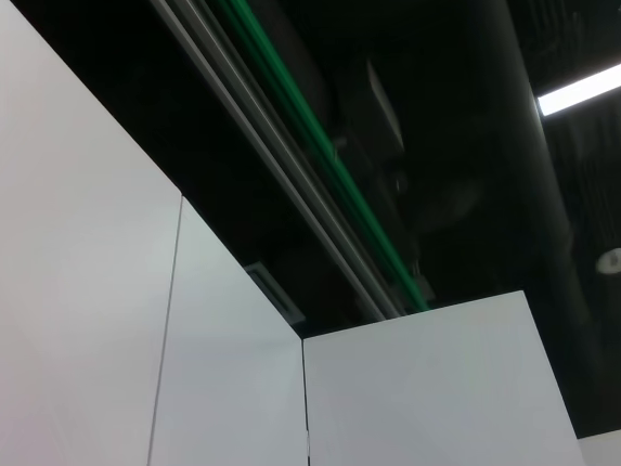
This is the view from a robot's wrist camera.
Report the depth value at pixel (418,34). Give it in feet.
8.8 feet

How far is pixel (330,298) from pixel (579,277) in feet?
6.3 feet

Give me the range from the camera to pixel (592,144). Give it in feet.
11.2 feet

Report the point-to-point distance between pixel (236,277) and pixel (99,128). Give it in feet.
1.1 feet

